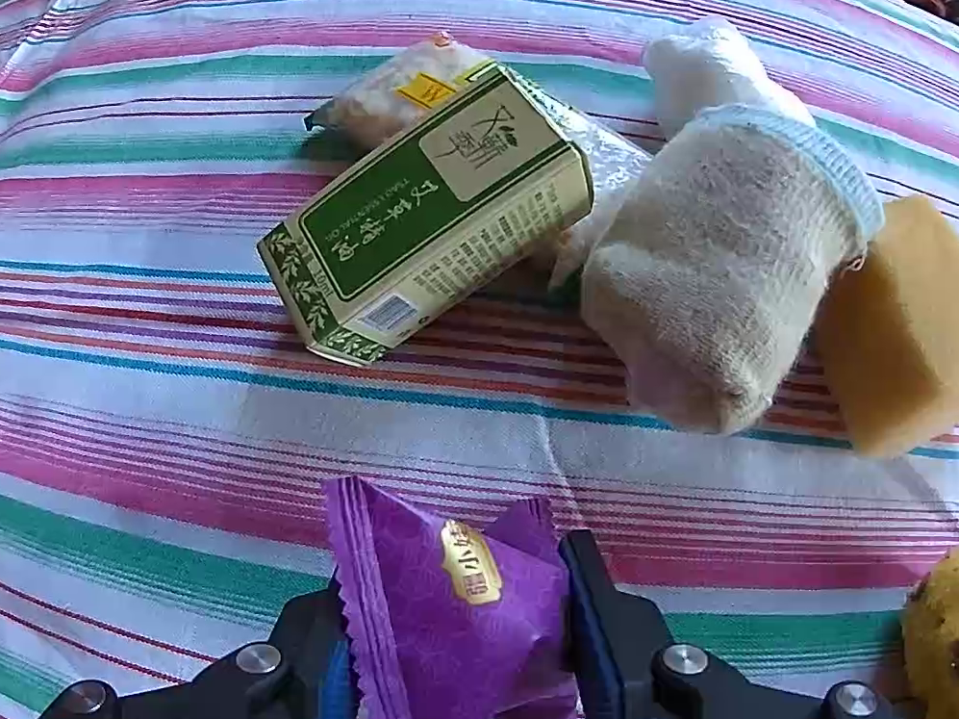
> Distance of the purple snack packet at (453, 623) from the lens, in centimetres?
The purple snack packet at (453, 623) sits about 9.0 centimetres away.
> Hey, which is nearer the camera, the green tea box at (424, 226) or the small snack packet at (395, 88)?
The green tea box is the nearer one.
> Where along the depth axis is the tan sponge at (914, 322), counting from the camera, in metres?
Roughly 0.114 metres from the viewpoint.
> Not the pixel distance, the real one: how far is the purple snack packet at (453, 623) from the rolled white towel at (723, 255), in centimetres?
Looks like 8.8 centimetres.
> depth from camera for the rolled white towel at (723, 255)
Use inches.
4.4 inches from the camera.
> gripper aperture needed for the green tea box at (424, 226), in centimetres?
About 4.0 centimetres across.
